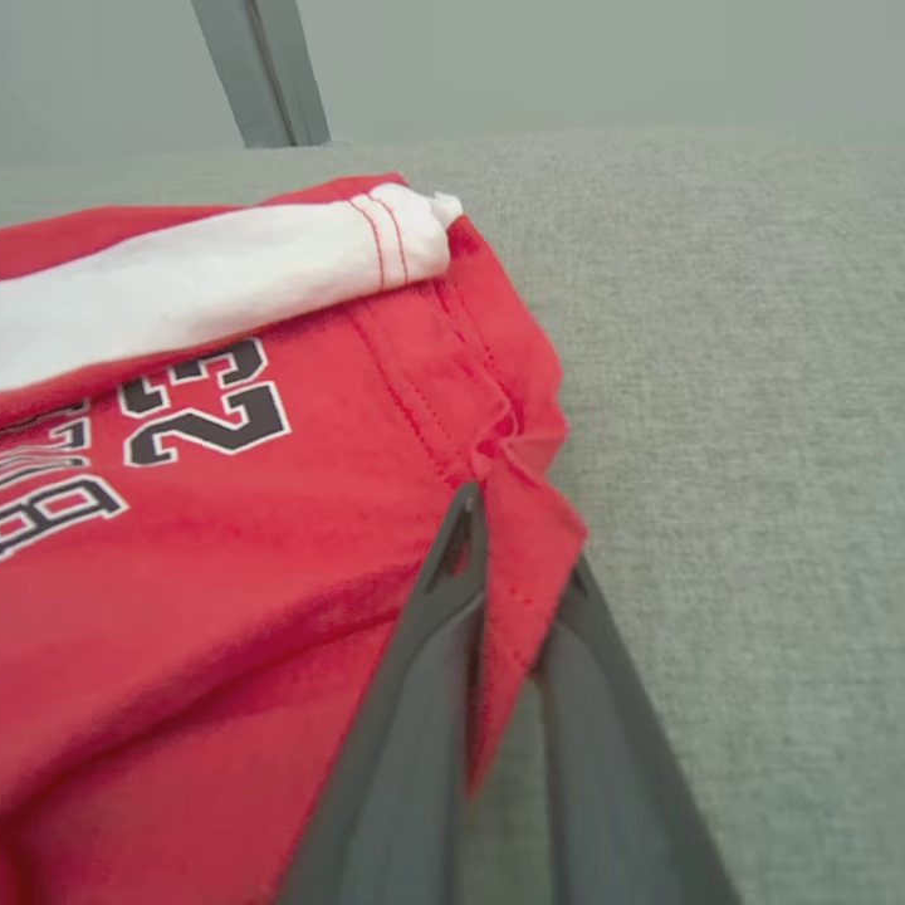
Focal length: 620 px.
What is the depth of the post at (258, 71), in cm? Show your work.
Real size ≈ 7.5 cm
Edge pixels: (221, 81), (309, 59)
Size in pixels = sqrt((309 - 221)^2 + (81 - 59)^2) = 91 px
Distance = focal length * real size / size in pixels = 620 * 7.5 / 91 = 51.1 cm
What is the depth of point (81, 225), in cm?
15.5
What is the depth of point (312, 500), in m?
0.11
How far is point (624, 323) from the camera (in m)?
0.15
